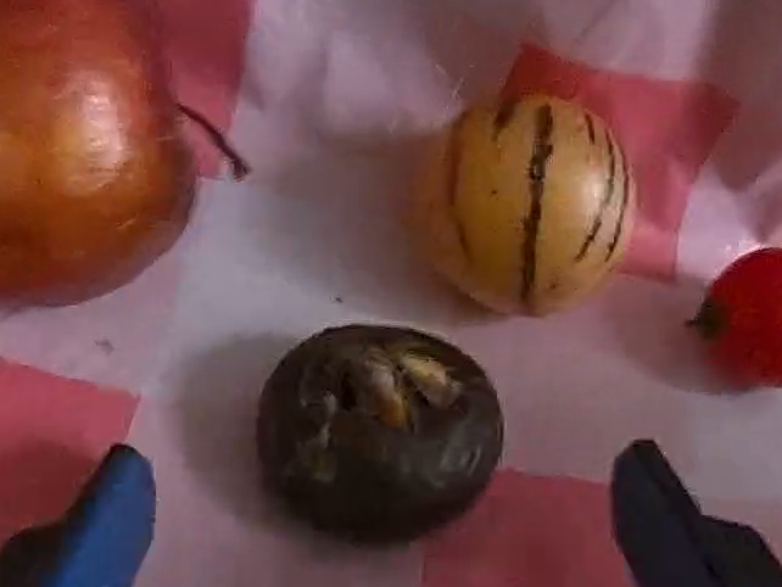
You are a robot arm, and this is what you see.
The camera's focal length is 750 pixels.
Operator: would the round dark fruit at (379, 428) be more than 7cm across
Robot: No.
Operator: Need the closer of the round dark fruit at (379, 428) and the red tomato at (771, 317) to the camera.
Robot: Comparing how far the round dark fruit at (379, 428) and the red tomato at (771, 317) are from the camera, the nearer is the round dark fruit.
